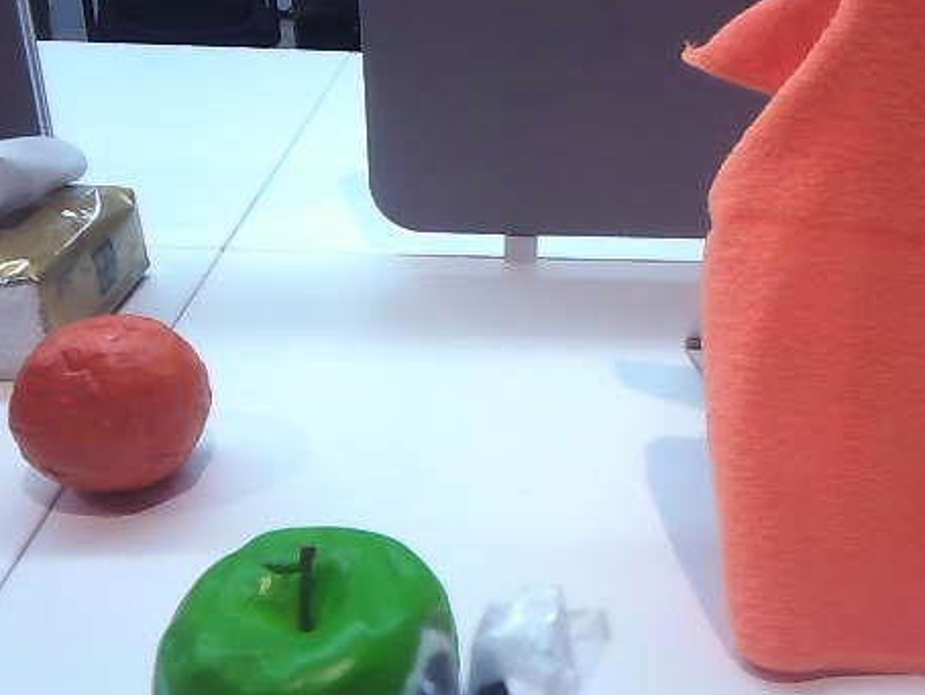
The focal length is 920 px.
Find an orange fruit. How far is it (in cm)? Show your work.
Pixel: (111, 404)
Edges: (63, 486), (158, 320)
Span in pixels = sqrt((158 - 63)^2 + (486 - 320)^2) = 191 px
True span ≈ 7.4 cm
Depth = focal length * true span / span in pixels = 920 * 7.4 / 191 = 35.6 cm
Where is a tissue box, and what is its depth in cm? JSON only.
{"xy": [15, 247], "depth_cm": 46.3}
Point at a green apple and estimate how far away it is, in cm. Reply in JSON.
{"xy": [302, 663], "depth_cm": 22.4}
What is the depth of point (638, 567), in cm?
36.3
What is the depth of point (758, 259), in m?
0.31
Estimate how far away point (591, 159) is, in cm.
60.4
